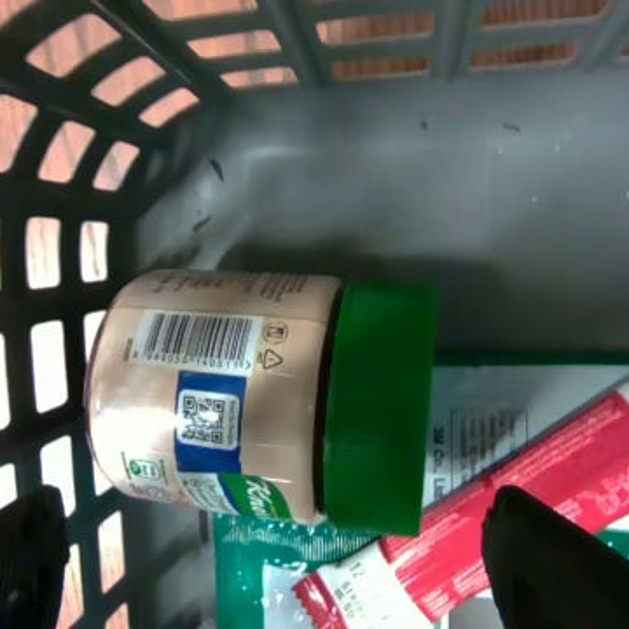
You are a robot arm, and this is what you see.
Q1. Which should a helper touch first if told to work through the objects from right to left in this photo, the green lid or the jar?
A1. the green lid

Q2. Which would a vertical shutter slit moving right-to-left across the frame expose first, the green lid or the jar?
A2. the green lid

